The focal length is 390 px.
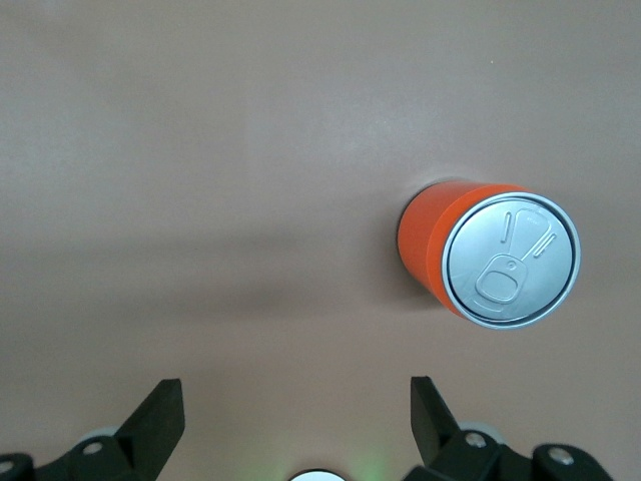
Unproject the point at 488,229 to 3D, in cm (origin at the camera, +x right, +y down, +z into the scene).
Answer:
(19.0, -1.4, 44.4)

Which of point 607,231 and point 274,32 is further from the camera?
point 607,231

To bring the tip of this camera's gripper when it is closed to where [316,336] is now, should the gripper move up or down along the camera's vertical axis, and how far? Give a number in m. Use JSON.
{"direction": "down", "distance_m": 0.106}

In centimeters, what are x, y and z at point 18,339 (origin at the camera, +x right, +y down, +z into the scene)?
(-53.8, 17.2, 67.8)

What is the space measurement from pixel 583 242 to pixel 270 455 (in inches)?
26.72

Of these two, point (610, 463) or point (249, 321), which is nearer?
point (249, 321)

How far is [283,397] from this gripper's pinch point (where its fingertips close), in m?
0.587

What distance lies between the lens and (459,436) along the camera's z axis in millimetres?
108

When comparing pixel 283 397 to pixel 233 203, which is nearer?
pixel 233 203

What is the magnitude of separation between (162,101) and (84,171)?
0.174 meters

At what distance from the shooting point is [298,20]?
58.6 centimetres

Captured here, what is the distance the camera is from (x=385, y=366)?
0.694m

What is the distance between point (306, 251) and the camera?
2.143ft

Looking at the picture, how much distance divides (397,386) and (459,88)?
51.8 centimetres

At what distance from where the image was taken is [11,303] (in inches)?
26.22

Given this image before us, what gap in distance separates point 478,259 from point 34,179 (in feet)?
2.252

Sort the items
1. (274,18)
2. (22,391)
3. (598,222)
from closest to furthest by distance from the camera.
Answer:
1. (274,18)
2. (598,222)
3. (22,391)

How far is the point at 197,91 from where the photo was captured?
23.78 inches

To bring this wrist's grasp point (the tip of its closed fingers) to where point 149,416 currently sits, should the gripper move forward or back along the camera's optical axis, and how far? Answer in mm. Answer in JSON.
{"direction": "back", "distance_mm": 39}

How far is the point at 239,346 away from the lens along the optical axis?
0.684m

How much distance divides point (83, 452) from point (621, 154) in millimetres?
787

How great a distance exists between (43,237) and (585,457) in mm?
769

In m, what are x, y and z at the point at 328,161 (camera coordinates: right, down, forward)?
(0.008, -0.129, 0.626)

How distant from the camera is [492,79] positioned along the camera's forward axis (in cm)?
60.4

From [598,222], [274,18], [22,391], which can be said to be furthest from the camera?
[22,391]

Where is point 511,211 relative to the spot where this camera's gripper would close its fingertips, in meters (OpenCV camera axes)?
(0.226, -0.094, 0.277)

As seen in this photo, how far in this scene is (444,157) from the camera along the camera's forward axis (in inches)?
24.66
